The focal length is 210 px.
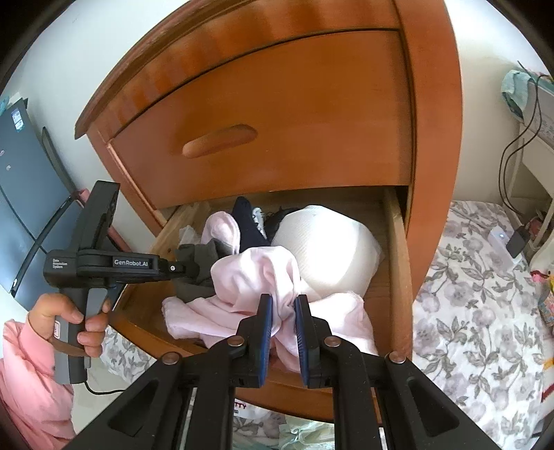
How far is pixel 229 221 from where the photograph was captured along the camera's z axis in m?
0.211

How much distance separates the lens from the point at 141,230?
1.146m

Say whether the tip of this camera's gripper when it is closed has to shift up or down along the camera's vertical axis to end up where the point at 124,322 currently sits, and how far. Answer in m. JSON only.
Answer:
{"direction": "down", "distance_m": 0.046}

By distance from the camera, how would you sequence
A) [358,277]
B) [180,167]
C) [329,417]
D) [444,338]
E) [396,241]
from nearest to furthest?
[329,417], [396,241], [358,277], [180,167], [444,338]

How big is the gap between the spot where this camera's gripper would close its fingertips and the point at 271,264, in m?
0.025

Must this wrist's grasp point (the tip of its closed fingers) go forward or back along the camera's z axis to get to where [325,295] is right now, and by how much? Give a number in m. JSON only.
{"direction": "forward", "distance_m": 0.062}

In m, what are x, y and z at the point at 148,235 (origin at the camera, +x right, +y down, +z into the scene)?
(-0.841, -0.056, 1.164)

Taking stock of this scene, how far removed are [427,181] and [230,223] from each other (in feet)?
0.647

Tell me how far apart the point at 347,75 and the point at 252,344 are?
0.184 metres

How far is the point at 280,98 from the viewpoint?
14.7cm

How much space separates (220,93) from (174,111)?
0.199 feet

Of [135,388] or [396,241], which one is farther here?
[396,241]

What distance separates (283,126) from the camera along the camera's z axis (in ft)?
0.546

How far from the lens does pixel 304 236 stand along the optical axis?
8.09 inches

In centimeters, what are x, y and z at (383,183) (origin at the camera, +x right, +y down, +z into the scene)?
(9.9, -5.8, 18.2)

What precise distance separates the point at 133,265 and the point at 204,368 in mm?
133

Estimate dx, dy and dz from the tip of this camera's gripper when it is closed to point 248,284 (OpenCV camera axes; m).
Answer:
(-0.022, -0.010, 0.007)

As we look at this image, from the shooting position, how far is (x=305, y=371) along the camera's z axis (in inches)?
2.69

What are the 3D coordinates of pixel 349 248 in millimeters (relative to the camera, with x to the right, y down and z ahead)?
(69, 4, 206)

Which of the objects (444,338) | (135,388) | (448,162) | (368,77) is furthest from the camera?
(444,338)

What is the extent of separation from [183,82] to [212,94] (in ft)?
0.117

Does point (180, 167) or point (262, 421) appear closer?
point (180, 167)

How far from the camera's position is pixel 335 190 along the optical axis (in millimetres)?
347

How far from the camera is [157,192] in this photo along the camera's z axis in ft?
0.913

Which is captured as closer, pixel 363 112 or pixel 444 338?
pixel 363 112

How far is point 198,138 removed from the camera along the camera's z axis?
0.194 metres

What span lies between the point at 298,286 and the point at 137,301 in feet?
0.872
